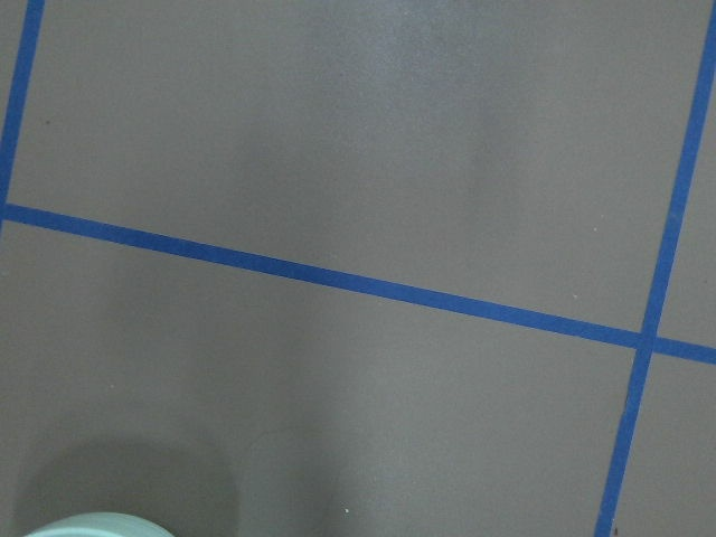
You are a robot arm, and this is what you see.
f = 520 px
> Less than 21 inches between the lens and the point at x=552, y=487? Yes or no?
Yes
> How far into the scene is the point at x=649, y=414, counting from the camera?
Around 12.7 inches
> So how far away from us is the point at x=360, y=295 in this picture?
Around 12.4 inches
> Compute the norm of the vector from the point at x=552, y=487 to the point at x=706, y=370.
Around 4.8 inches
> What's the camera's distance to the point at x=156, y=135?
Around 12.2 inches
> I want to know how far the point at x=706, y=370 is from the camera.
Around 12.7 inches
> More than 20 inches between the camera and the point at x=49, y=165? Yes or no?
No
